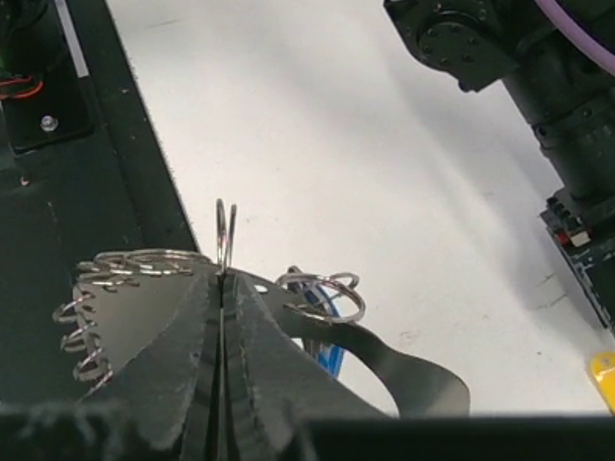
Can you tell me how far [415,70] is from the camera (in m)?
0.60

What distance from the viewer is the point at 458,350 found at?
0.48 metres

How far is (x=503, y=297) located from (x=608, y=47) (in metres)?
0.20

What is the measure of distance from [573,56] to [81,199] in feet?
1.18

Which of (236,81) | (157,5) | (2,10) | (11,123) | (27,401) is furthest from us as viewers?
(157,5)

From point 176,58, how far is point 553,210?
1.122ft

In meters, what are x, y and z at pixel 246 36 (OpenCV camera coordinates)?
(-0.058, -0.180, 0.612)

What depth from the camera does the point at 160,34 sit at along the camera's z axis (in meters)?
0.61

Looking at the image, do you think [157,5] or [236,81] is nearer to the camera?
[236,81]

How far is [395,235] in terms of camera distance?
1.718ft

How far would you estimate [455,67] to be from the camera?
0.41 m

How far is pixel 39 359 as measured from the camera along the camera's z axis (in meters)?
0.45

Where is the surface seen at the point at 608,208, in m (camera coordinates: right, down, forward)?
(0.176, -0.013, 0.419)

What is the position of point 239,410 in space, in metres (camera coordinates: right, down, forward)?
(-0.008, 0.021, 0.078)

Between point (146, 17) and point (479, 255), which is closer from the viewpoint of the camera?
point (479, 255)

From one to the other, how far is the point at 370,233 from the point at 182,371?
1.441 feet

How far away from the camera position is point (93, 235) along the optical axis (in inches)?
19.77

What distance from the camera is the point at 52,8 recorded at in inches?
22.59

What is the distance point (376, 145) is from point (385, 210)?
6.2cm

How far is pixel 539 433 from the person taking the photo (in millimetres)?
34

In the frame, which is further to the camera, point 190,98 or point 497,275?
point 190,98

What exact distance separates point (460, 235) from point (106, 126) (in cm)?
30.2

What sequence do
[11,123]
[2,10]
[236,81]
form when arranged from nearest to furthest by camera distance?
[2,10], [11,123], [236,81]
